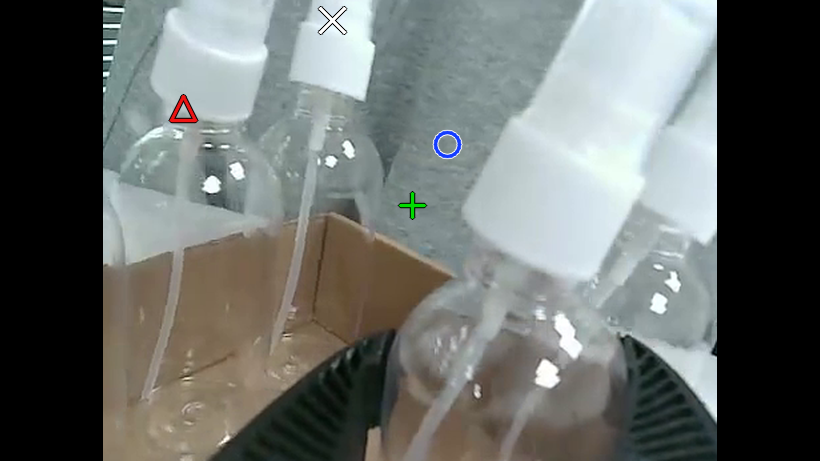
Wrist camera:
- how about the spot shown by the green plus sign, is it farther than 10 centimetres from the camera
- yep
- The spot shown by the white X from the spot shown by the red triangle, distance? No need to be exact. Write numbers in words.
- five centimetres
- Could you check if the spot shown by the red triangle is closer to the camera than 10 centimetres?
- nope
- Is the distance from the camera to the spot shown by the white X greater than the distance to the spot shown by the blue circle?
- nope
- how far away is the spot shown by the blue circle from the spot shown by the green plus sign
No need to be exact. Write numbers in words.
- four centimetres
